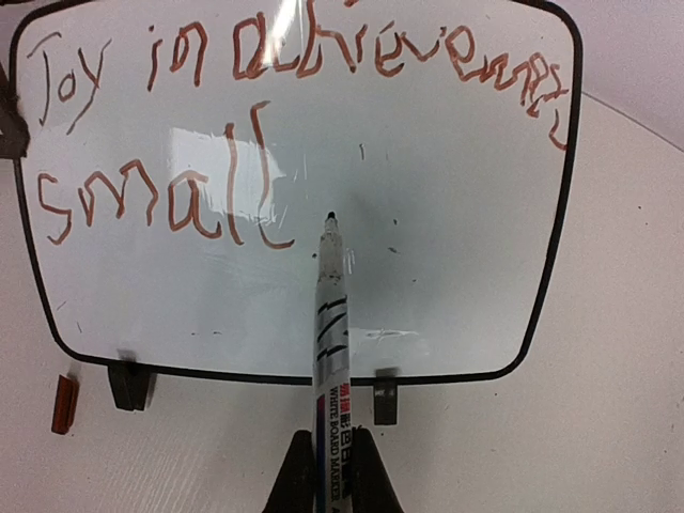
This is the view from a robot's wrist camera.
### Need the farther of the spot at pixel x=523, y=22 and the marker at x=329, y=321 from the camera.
Farther: the spot at pixel x=523, y=22

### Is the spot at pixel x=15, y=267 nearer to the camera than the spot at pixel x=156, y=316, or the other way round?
Looks like the spot at pixel x=156, y=316.

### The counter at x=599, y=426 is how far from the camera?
Roughly 20.6 cm from the viewpoint.

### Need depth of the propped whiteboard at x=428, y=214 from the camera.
16.6 cm, roughly.

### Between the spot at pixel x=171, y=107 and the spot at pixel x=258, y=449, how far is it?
I'd say 19.4 cm.

